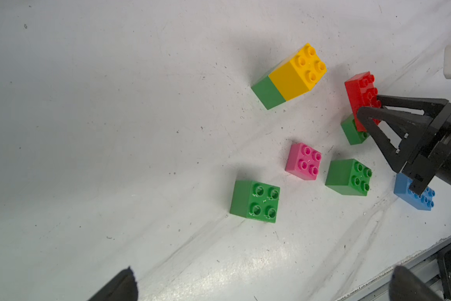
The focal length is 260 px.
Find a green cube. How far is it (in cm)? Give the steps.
Location: (353, 131)
Opposite edges: (343, 120), (361, 143)
Size in the image = √((361 - 343)² + (143 - 120)²) = 29 px
Actual size ≈ 3.7 cm
Depth = focal length · actual size / size in the image = 260 · 3.7 / 29 = 33.2 cm
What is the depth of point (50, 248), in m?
0.193
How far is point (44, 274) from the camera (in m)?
0.190
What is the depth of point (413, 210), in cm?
40.5
